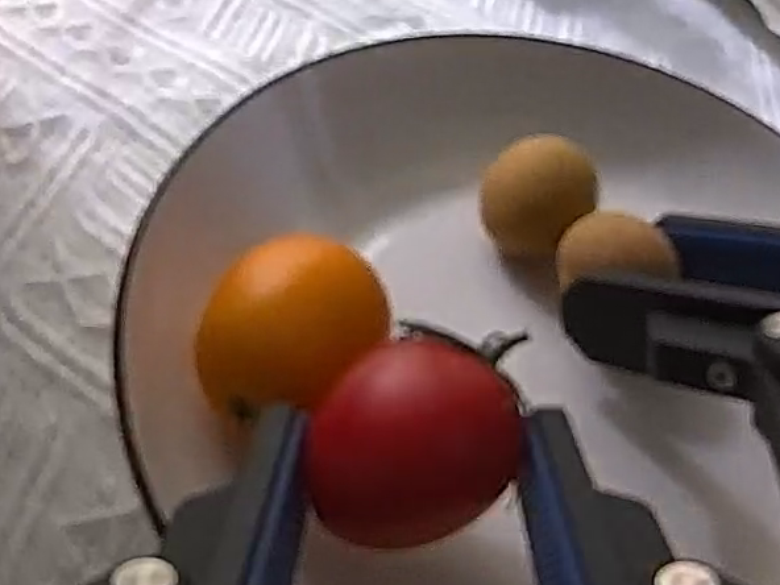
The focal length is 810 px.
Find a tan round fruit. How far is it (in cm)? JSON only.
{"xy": [538, 195], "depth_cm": 17.2}
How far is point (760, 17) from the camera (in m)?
0.299
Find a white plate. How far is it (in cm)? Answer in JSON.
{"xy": [677, 117], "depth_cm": 20.4}
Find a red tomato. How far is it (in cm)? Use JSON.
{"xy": [410, 442], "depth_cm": 10.5}
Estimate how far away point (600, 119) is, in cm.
20.5
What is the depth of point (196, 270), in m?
0.145
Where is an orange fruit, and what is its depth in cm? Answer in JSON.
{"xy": [289, 320], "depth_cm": 12.8}
